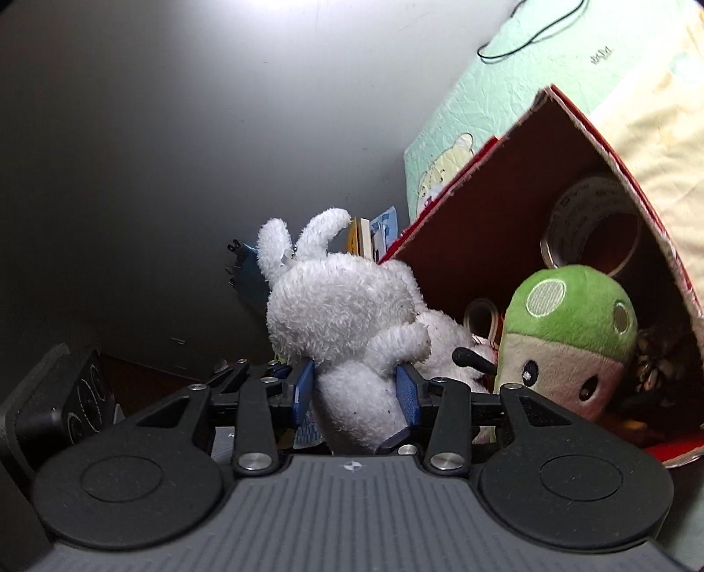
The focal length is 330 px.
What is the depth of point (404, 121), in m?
0.574
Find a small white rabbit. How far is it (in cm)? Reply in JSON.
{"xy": [341, 310], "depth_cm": 13.9}
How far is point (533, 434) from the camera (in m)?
0.060
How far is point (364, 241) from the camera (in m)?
0.628
